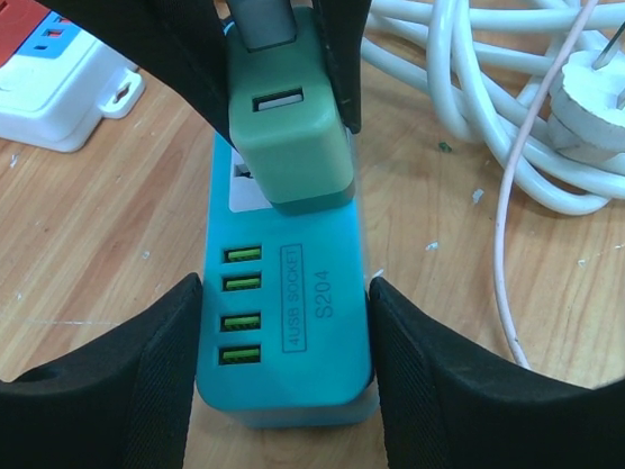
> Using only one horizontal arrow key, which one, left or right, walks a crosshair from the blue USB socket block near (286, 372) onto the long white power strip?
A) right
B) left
B) left
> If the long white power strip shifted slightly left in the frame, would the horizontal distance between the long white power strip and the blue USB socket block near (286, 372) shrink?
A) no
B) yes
A) no
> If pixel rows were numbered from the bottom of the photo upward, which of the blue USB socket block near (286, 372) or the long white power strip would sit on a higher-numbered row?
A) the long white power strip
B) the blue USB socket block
A) the long white power strip
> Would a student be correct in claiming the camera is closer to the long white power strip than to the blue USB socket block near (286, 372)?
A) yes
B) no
B) no
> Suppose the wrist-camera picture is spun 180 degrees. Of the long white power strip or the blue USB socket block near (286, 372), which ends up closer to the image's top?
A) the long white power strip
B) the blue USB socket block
B) the blue USB socket block
